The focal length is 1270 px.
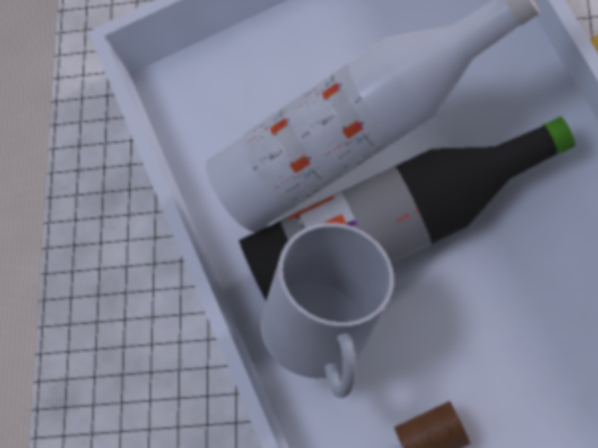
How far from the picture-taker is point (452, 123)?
1.180m

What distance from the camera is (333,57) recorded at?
4.050 ft

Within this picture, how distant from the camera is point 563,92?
3.834 ft

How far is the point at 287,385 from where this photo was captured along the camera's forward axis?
3.649 ft

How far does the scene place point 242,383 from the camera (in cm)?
104.4

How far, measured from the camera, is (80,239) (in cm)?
121.6

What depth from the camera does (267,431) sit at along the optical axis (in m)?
1.024

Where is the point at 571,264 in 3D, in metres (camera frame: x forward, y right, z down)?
(1.101, 0.238, 0.035)

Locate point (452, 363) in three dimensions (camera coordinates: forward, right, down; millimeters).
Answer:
(1089, 132, 120)

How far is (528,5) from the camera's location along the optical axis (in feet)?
3.283
